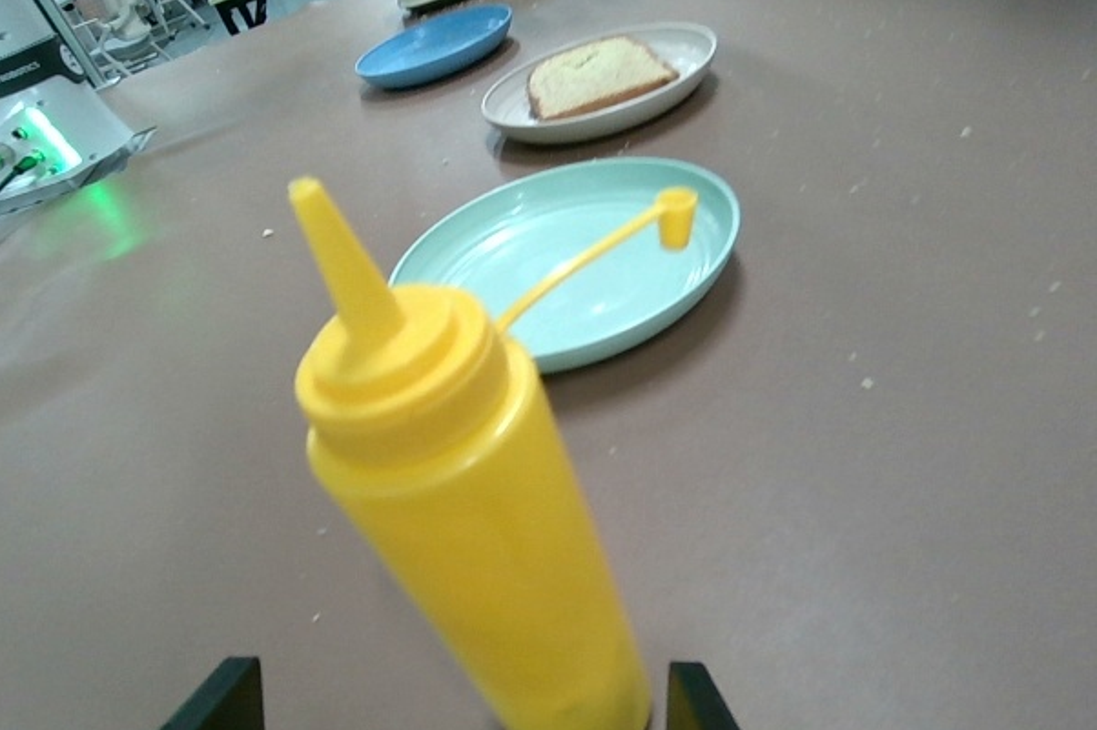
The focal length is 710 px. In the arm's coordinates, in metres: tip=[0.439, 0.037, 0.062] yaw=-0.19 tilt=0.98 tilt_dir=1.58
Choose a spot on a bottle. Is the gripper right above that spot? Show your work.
Bottle: at (461, 527)
Where the gripper would land: (472, 678)
Error right in the picture ≈ 0.016 m
Error up in the picture ≈ 0.000 m
Picture right, in the arm's axes = (cos(yaw), sin(yaw)) = (cos(-0.19), sin(-0.19)) = (0.982, -0.189)
Picture up, in the arm's axes = (-sin(yaw), cos(yaw)) = (0.189, 0.982)
Move = error right × picture right + error up × picture up = 0.016 × (0.982, -0.189) + 0.000 × (0.189, 0.982) = (0.016, -0.003) m
Target = tip + move = (0.439, 0.037) + (0.016, -0.003) = (0.455, 0.034) m
Length of the move = √(0.016² + (-0.003)²) = 0.016 m
Lined up (within 0.02 m)? 0.016 < 0.02, so yes
